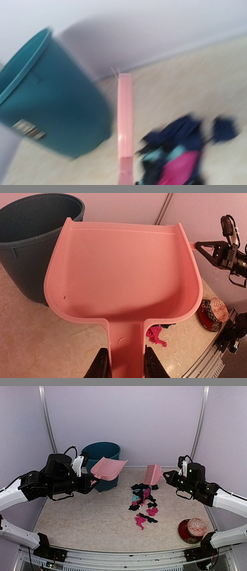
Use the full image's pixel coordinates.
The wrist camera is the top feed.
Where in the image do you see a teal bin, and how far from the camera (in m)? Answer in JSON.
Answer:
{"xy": [50, 104], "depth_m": 0.362}

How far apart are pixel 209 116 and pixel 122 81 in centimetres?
29.1

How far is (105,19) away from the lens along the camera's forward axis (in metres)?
0.524

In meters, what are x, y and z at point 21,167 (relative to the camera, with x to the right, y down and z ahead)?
(-0.371, 0.278, 0.655)

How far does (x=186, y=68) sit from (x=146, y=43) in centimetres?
14.9

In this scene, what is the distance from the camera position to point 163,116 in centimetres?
43.6

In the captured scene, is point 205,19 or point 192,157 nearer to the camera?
point 192,157

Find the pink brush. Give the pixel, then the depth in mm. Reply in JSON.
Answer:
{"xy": [125, 127], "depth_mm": 121}

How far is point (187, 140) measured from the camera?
1.129 feet

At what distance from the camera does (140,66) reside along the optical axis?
23.99 inches

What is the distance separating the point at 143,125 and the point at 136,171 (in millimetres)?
111

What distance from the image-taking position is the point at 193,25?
1.580 ft

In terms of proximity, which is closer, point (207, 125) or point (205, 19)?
point (207, 125)

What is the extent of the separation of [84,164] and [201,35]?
46.0cm

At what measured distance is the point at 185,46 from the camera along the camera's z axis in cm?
53.6

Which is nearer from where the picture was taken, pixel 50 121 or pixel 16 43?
pixel 50 121

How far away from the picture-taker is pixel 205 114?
37.4cm

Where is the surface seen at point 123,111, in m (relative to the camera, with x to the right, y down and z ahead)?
(0.001, 0.012, 0.125)

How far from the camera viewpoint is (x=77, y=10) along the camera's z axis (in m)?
0.515
